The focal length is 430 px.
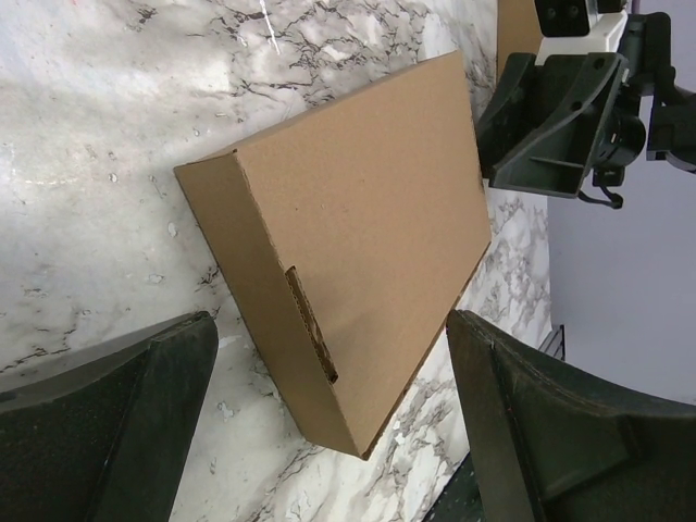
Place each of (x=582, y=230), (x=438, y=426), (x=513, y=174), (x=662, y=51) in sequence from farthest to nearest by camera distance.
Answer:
(x=582, y=230) > (x=662, y=51) > (x=438, y=426) > (x=513, y=174)

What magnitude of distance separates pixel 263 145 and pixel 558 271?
672mm

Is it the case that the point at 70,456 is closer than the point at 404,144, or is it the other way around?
the point at 70,456

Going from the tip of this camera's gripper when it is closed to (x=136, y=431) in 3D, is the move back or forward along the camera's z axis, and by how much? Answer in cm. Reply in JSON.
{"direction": "back", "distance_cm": 5.7}

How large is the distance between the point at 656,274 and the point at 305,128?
0.667 m

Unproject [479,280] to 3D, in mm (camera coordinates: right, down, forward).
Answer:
(116, 12, 390)

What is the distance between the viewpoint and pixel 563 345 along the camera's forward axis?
0.715 m

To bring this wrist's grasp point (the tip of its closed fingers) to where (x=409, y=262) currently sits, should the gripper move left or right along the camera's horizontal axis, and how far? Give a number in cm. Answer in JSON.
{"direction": "right", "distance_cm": 3.5}

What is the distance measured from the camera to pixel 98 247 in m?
0.122

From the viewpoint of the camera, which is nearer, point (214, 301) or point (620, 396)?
point (620, 396)

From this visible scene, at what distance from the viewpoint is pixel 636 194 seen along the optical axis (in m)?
0.614

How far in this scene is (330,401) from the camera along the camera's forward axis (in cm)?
16.3

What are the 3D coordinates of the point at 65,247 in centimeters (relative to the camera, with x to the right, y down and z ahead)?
(-7.8, -0.5, 11.5)

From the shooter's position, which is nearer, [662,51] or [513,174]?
[513,174]

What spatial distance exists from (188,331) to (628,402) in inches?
4.22

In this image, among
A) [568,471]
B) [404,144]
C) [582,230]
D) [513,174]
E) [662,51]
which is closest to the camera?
[568,471]

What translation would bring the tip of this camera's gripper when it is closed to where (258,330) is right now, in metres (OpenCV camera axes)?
(-0.029, 0.006, 0.013)

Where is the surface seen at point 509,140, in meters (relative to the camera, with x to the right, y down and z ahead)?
(0.129, -0.103, 0.347)

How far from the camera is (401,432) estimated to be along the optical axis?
0.272m

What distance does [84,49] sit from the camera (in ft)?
0.388

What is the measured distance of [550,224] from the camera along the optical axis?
2.238 feet

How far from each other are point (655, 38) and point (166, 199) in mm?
410

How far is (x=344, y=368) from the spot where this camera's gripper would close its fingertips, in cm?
2.5

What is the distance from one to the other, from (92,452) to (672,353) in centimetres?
76.8

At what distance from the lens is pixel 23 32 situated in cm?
10.7

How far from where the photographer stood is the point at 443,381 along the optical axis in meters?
0.324

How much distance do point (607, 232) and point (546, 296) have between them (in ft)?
0.446
